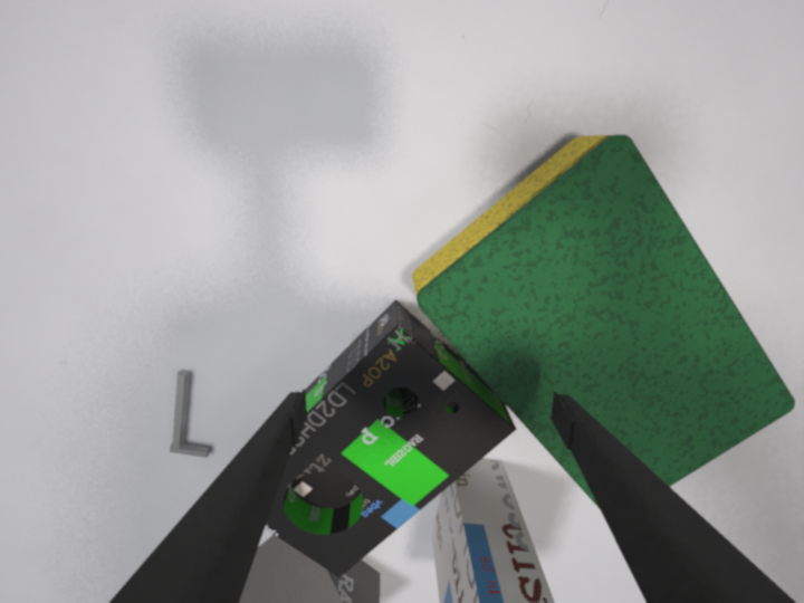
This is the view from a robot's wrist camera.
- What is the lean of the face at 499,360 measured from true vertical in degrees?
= 90
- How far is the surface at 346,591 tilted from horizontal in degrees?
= 90
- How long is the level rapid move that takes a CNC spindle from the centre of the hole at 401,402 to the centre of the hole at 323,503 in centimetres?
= 4.9
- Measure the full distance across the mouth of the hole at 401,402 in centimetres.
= 1.2
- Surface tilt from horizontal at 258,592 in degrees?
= 40
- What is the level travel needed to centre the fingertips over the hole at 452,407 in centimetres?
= 1.8
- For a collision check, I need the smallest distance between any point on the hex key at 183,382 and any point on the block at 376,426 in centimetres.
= 1.1
